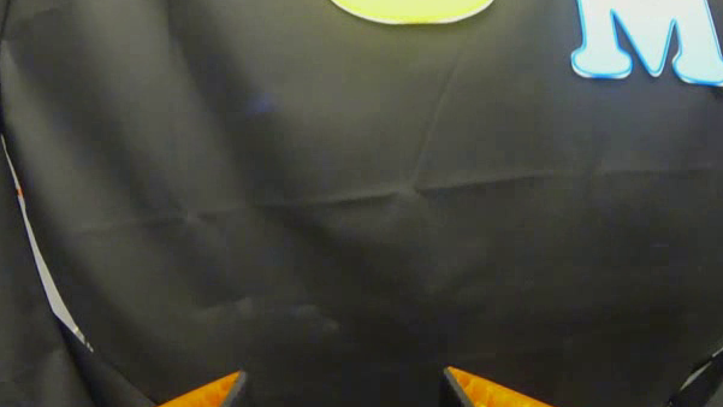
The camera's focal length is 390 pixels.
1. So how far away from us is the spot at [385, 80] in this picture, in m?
Roughly 0.513 meters from the viewpoint.
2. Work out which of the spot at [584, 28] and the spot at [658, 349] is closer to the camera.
That's the spot at [584, 28].
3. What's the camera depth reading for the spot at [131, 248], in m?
Its depth is about 0.493 meters.
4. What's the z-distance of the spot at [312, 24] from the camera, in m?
Close to 0.481 meters.
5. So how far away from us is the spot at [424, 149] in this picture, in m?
0.543 meters or so.
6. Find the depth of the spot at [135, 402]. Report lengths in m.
About 0.542 meters.
